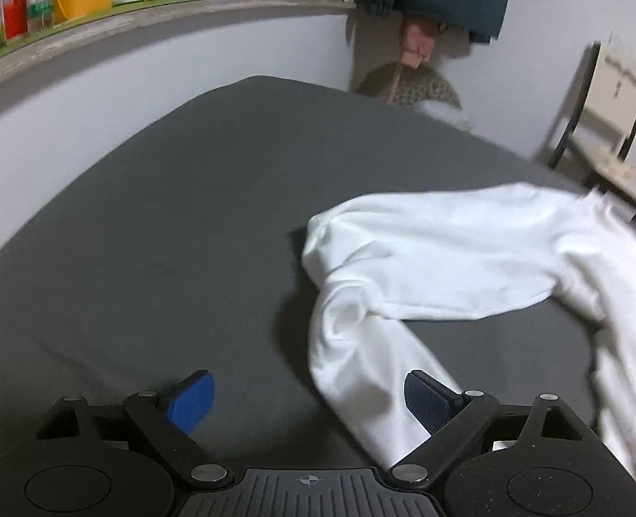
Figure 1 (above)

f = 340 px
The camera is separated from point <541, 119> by 134 centimetres.
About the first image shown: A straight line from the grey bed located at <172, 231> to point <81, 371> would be 13 centimetres long.
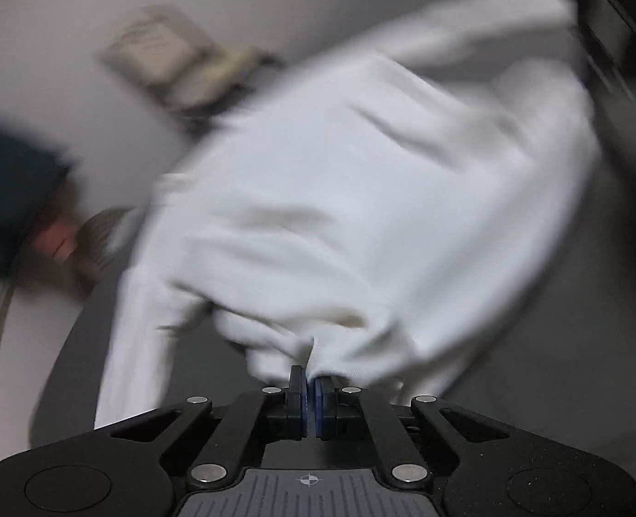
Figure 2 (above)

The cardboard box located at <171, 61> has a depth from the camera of 139 centimetres.
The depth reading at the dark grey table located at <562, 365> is 15 centimetres.
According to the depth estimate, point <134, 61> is 128 centimetres from the camera.
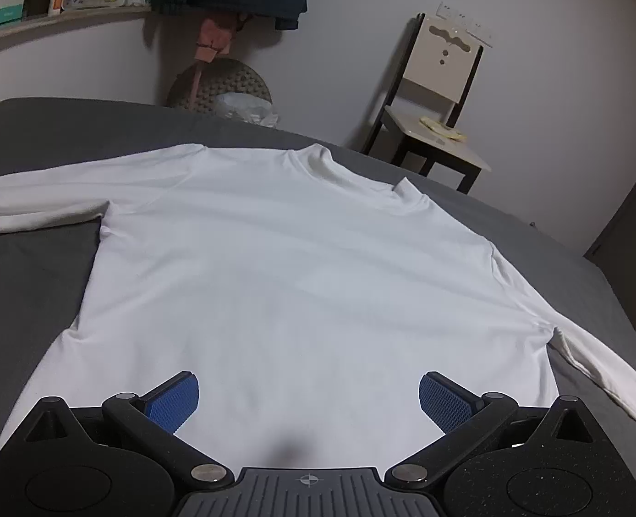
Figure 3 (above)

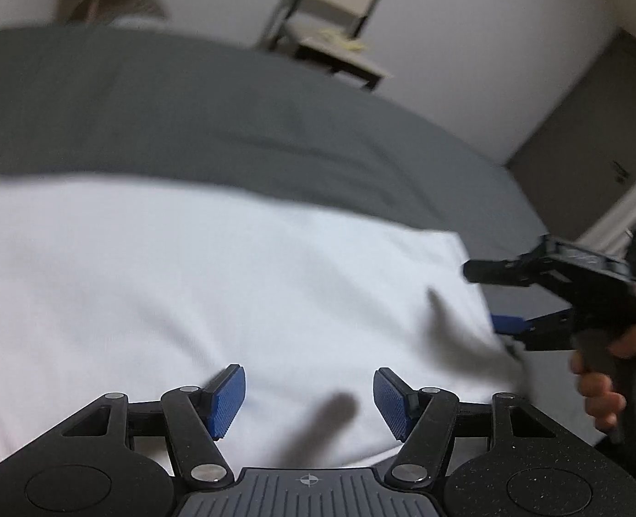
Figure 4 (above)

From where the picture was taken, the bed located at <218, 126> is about 33 centimetres away.
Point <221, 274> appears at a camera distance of 22 centimetres.
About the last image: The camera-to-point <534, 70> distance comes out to 176 centimetres.
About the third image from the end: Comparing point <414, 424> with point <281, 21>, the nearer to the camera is point <414, 424>.
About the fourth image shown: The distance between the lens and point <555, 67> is 173 centimetres.
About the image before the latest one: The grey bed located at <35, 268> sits 19 centimetres from the camera.
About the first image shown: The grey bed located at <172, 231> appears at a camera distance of 25 centimetres.
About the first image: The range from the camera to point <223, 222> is 26 centimetres.
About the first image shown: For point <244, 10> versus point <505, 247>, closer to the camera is point <505, 247>.
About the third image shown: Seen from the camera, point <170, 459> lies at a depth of 6 centimetres.
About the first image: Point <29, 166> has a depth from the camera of 22 centimetres.
